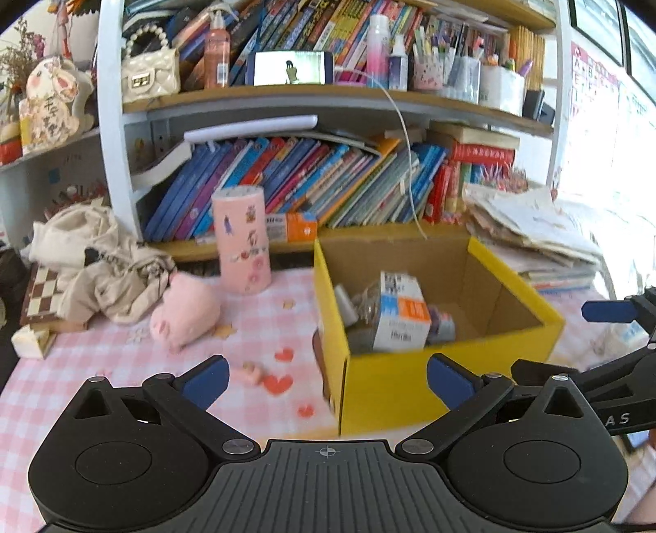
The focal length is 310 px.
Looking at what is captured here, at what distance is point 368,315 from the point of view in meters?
0.421

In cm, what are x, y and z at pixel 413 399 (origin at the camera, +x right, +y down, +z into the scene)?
(7.5, 10.5, 25.5)

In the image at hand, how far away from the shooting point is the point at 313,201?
0.598 meters

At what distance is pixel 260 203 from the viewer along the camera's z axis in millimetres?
436

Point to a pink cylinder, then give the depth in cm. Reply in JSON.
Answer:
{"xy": [242, 240], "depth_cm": 43.7}

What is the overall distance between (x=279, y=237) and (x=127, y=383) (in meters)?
0.363

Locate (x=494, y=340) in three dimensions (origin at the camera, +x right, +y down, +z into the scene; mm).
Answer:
(140, 48, 230)

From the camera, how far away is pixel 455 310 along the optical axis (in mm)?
457

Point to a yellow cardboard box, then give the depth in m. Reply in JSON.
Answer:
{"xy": [386, 390], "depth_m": 0.240}

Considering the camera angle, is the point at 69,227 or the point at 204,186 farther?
the point at 204,186

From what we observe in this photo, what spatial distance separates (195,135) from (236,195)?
12.2 centimetres

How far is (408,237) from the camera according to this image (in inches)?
24.00

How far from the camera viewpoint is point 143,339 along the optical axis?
0.381 metres

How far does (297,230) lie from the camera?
56.0 cm

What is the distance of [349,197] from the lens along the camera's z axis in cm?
60.4

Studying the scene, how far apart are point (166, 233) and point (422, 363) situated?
54.4 centimetres

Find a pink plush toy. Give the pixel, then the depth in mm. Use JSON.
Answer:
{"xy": [185, 316], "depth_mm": 353}

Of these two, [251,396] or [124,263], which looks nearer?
[251,396]

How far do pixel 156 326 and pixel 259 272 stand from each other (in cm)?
18.8

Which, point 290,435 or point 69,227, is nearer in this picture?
point 290,435
